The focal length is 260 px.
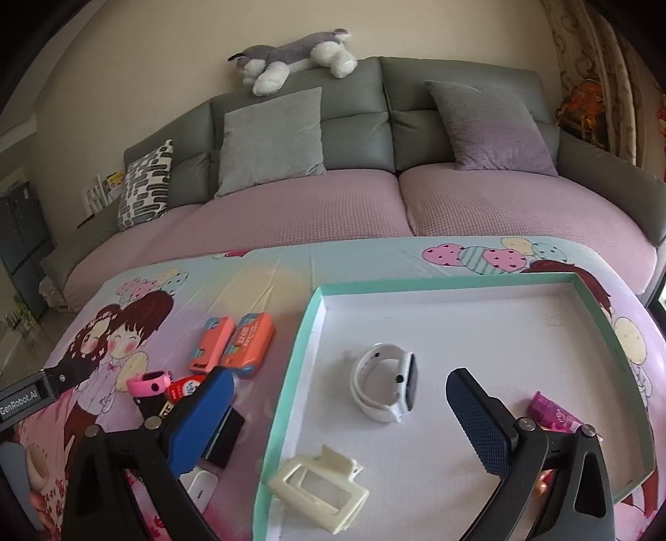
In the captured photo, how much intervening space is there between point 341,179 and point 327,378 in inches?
24.27

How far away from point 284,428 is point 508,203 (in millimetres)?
540

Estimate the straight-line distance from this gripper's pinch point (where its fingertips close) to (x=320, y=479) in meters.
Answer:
0.090

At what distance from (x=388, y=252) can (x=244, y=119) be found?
83.4 centimetres

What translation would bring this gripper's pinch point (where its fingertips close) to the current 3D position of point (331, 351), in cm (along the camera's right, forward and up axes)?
(-0.6, 9.4, -1.4)

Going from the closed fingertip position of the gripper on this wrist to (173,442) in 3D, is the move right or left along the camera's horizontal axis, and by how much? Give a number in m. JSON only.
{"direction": "left", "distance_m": 0.051}

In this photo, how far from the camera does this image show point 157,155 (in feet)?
2.702

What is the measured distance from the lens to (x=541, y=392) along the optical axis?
0.144 metres

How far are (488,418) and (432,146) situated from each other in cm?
90.7

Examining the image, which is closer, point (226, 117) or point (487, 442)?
point (487, 442)

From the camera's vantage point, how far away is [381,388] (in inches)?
7.34

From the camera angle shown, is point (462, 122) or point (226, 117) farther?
point (226, 117)

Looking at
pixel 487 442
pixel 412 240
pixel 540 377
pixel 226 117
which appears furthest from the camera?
pixel 226 117

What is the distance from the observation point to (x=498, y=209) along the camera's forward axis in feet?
1.325

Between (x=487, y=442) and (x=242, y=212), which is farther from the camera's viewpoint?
(x=242, y=212)

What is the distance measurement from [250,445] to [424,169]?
83.5 centimetres

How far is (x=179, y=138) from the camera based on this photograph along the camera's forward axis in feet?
2.932

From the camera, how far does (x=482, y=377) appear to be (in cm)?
17.2

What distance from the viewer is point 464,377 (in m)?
0.092

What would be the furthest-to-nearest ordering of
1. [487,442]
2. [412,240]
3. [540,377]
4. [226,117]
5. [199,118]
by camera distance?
[199,118] → [226,117] → [412,240] → [540,377] → [487,442]

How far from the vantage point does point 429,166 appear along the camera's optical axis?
0.736 metres

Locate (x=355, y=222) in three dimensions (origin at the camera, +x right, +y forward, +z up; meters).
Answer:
(0.033, 0.458, 0.133)

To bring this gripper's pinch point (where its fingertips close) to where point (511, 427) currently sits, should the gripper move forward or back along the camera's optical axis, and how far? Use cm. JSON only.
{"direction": "back", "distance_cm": 6.9}

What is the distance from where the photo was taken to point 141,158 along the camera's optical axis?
0.861m

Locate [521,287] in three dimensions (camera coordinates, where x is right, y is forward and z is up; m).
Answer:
(0.188, 0.213, 0.007)

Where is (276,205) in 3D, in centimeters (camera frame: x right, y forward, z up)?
(-14.8, 57.9, 21.4)

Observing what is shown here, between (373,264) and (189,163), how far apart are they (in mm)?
1114
